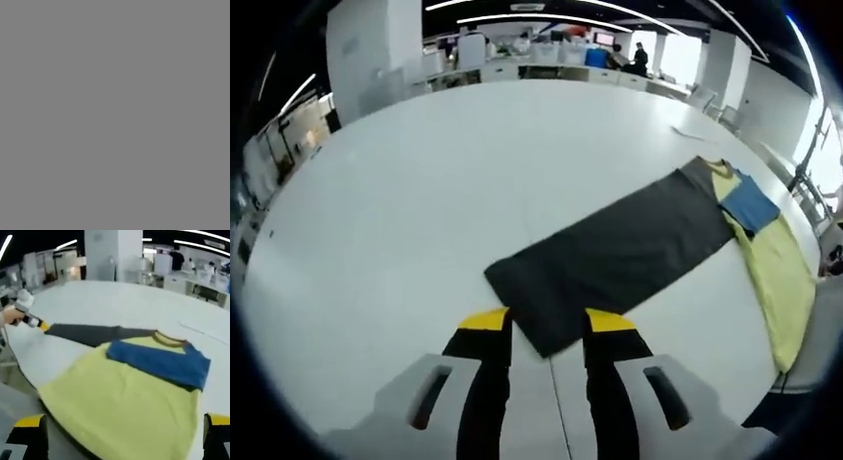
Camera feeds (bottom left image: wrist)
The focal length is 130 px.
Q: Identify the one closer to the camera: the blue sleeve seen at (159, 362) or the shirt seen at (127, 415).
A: It's the shirt.
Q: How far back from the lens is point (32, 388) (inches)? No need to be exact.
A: 12 inches.
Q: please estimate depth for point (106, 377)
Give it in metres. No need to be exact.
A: I'd estimate 0.34 metres.
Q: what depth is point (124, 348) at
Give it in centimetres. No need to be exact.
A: I'd say 42 centimetres.
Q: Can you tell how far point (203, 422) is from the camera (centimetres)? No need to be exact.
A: Point (203, 422) sits about 21 centimetres away.
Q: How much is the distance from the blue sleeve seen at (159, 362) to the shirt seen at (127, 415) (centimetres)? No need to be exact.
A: It comes to 18 centimetres.
